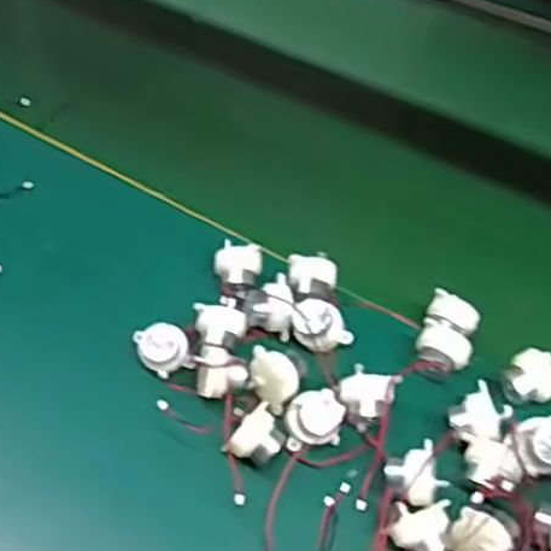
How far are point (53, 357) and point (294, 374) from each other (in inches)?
6.38

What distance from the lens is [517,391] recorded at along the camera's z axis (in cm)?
51.3

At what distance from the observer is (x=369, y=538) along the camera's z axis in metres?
0.461

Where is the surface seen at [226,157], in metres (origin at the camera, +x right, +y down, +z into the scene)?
(-0.046, -0.103, 0.730)

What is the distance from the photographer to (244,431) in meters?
0.476

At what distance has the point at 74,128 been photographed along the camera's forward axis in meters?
0.720

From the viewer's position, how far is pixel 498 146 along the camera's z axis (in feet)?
2.453

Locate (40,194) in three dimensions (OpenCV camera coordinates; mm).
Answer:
(-188, -64, 636)

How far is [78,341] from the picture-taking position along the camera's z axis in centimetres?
53.5

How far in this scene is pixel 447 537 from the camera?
44.3cm

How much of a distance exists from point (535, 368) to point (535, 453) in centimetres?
6.0

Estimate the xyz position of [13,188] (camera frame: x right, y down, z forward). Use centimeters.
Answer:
(-21.0, -6.9, 63.7)

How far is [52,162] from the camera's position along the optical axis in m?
0.661

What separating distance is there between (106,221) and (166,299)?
97 mm

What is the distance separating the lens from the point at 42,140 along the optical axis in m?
0.686
